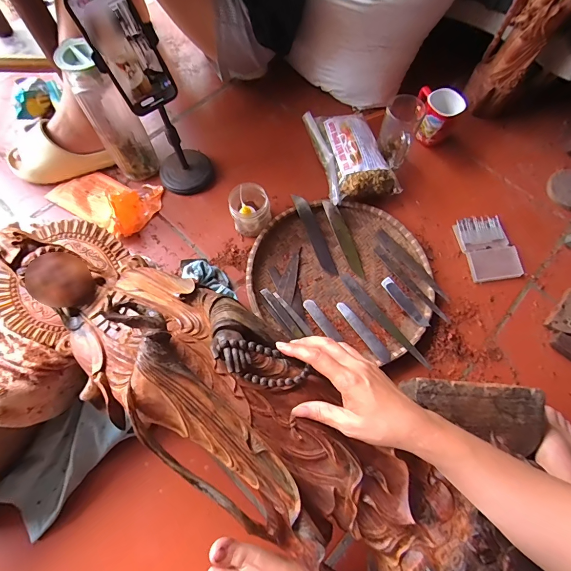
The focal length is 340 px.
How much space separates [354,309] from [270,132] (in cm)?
46.4

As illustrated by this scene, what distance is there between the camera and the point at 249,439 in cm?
33.6

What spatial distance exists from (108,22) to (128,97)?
92 mm

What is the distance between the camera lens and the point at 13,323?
449mm

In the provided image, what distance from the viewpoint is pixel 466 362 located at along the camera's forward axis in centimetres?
59.6

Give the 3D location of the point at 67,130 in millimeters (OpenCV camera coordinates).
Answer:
(-430, -305, 667)

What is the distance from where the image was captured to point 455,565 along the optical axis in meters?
0.314

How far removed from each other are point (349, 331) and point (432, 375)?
15.7 centimetres

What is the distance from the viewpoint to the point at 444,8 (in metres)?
0.734

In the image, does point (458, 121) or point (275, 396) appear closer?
point (275, 396)

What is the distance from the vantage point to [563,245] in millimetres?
680

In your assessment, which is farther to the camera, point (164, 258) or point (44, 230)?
point (164, 258)

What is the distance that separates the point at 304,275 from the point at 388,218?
0.213m

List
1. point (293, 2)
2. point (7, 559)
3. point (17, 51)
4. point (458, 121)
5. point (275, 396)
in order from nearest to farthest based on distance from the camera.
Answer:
1. point (275, 396)
2. point (7, 559)
3. point (293, 2)
4. point (458, 121)
5. point (17, 51)

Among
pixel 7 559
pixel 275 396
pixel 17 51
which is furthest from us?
pixel 17 51

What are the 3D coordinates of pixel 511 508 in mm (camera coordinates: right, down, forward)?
(195, 193, 293)

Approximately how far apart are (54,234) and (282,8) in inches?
23.84

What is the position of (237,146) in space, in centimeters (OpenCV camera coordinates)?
(-11.2, -32.4, 79.0)

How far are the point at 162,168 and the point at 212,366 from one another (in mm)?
531

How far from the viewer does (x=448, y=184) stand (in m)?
0.774

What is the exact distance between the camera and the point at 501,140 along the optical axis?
0.752m

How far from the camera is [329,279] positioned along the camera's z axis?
0.649 m
